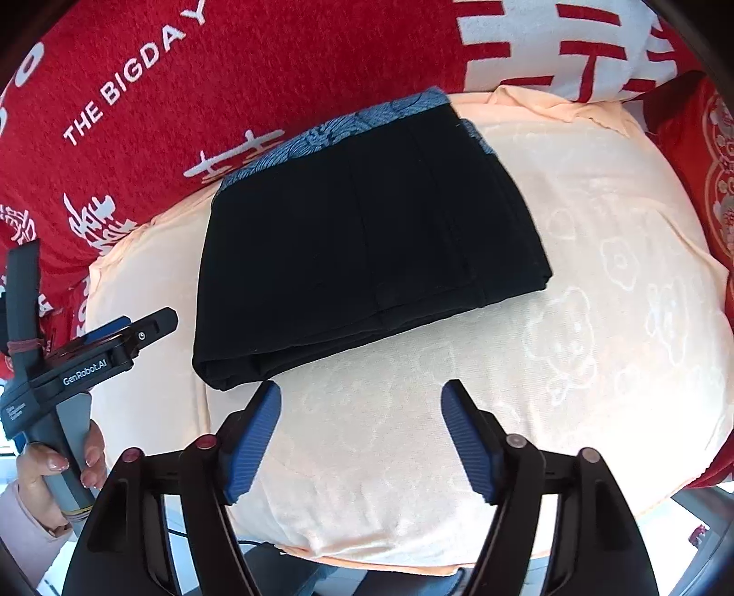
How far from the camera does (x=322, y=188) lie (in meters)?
0.202

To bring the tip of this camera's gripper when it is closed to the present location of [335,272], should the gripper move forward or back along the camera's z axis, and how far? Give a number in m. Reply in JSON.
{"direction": "forward", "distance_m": 0.053}

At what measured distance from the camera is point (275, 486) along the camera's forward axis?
0.229 m

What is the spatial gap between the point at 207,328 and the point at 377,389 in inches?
5.57

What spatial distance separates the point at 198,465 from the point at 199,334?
0.539 feet

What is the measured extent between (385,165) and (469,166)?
61mm

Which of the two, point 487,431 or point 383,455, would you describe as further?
point 383,455

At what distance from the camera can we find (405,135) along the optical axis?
18.4 cm

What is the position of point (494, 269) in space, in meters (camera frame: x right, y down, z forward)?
(0.081, -0.025, 0.157)

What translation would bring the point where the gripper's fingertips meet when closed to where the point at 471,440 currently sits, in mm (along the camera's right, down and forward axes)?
(34, 5, -51)

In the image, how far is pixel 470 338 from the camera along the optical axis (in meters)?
0.198

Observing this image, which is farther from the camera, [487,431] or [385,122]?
[385,122]

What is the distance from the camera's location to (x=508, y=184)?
17.2 cm

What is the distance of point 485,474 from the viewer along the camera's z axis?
0.066 m

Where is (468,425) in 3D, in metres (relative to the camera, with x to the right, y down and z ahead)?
(0.035, 0.037, 0.081)

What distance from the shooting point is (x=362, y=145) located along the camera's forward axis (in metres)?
0.198

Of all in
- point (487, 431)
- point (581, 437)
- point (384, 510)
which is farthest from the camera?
point (384, 510)

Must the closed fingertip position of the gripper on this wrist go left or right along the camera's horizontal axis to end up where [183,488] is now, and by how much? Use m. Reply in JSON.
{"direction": "left", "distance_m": 0.047}

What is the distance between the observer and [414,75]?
0.675ft

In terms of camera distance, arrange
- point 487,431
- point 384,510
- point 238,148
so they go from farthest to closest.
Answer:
1. point 238,148
2. point 384,510
3. point 487,431

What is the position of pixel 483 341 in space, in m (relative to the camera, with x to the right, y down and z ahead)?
(0.091, 0.023, 0.194)

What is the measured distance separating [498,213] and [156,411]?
457mm

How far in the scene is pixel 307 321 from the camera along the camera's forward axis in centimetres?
17.4

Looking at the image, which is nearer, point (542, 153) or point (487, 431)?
point (487, 431)

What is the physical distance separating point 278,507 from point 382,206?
29.1cm

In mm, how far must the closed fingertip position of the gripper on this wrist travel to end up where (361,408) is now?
94

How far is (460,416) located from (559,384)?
14.1 centimetres
